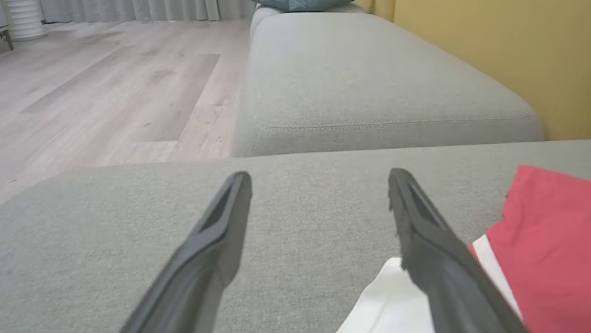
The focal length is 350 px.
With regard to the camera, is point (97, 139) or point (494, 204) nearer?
point (494, 204)

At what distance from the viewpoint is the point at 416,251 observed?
0.262 feet

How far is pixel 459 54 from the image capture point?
3.072 feet

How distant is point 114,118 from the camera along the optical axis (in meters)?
1.41

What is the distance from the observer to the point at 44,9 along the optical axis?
3323 mm

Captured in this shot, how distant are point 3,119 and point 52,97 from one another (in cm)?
24.8

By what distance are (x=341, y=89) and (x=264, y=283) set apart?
0.45 m

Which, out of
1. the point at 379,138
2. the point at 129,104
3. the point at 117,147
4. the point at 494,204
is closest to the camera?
the point at 494,204

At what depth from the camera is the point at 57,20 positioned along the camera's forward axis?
338.0 cm

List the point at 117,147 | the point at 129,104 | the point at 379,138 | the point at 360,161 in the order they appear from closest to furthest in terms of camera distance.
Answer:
the point at 360,161, the point at 379,138, the point at 117,147, the point at 129,104

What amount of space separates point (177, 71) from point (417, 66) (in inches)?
61.90

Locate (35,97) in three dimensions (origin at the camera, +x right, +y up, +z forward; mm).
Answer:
(-1189, 316, 1630)

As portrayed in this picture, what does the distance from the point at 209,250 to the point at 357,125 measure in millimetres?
508

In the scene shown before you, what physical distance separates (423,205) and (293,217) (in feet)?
0.72

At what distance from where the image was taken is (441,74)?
27.09 inches

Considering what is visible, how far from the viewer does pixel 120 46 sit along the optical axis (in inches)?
98.96

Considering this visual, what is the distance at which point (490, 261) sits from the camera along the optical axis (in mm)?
210

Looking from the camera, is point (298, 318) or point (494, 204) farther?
point (494, 204)

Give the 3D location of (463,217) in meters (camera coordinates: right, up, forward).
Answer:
(0.141, -0.043, 0.287)

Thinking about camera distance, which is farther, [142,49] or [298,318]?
[142,49]

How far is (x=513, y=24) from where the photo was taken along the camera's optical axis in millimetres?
711

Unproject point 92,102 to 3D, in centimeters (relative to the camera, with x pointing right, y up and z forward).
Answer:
(-89.6, 28.7, 157.9)

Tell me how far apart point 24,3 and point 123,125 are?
2.12 m
